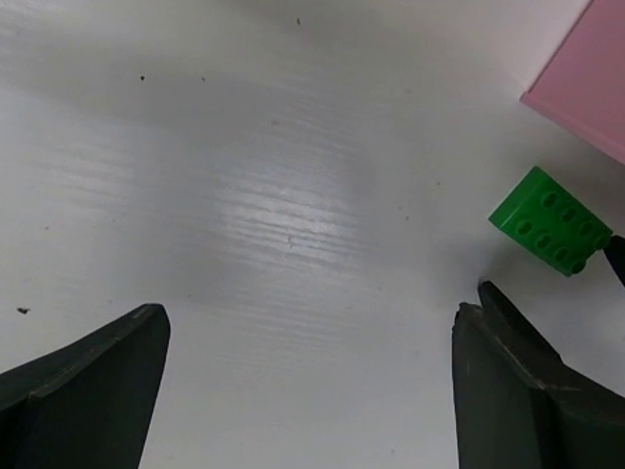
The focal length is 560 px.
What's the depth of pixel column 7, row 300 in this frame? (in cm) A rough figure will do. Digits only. 21
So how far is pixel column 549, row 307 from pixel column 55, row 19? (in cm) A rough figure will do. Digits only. 27
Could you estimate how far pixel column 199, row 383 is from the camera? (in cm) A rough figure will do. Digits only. 26
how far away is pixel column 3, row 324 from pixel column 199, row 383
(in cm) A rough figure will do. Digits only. 9
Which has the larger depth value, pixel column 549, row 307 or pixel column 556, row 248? pixel column 549, row 307
